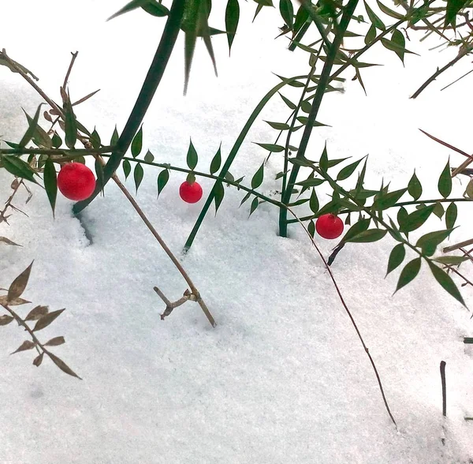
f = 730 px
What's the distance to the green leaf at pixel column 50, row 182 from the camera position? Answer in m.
I'd say 0.248 metres.
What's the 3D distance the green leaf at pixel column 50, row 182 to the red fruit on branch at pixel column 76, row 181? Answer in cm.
The distance is about 1.8 centimetres.
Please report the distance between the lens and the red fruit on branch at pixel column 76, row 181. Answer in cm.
26.4 centimetres, roughly.
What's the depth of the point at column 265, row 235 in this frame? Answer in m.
Depth: 0.358 metres.
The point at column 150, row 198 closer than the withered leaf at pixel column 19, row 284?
No
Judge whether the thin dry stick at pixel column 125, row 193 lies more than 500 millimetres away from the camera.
No
